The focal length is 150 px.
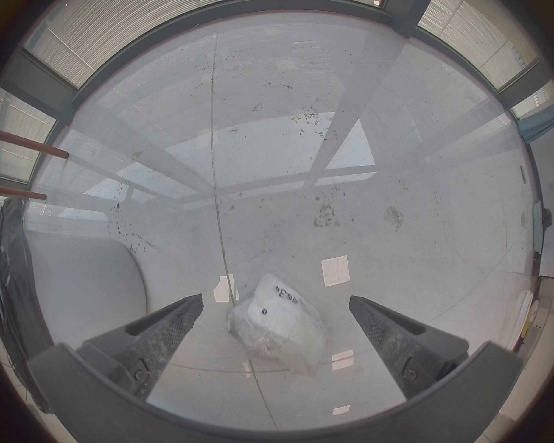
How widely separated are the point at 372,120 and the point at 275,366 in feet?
1.426

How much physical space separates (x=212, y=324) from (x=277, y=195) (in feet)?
0.717

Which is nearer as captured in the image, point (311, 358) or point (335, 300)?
point (311, 358)

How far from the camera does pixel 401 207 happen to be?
20.1cm

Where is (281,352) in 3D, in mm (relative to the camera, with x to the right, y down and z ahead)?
(5, 140, 134)

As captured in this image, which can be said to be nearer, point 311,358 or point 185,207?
point 311,358

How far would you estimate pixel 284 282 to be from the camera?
0.648 ft

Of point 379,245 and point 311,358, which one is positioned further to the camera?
point 379,245

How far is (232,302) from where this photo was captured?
0.202m

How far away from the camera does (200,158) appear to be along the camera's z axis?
0.217 metres

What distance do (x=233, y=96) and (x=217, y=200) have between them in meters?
0.190

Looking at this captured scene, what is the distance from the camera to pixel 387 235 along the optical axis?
0.199 meters

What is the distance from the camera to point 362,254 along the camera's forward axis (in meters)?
0.200

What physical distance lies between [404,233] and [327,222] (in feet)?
0.425

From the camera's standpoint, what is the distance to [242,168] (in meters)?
0.214

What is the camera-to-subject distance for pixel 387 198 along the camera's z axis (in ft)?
0.667

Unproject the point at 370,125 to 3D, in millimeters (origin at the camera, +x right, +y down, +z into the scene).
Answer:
(158, -163, 211)

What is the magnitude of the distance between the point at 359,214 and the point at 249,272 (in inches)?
6.85

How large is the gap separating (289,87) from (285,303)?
13.17 inches

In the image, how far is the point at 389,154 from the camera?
207 millimetres

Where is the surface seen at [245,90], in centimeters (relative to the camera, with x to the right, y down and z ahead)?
(-5.6, -23.4, 22.2)
